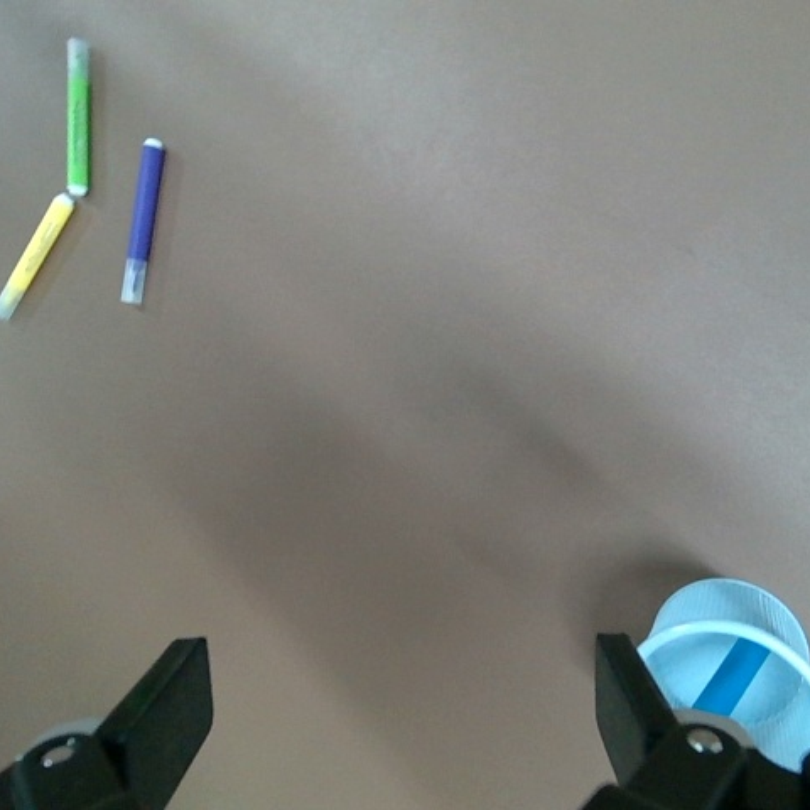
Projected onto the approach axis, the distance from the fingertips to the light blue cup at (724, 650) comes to 0.171 meters.
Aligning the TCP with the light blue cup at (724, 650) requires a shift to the right.
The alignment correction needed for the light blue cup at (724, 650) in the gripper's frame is 0.161 meters to the right and 0.090 meters down.
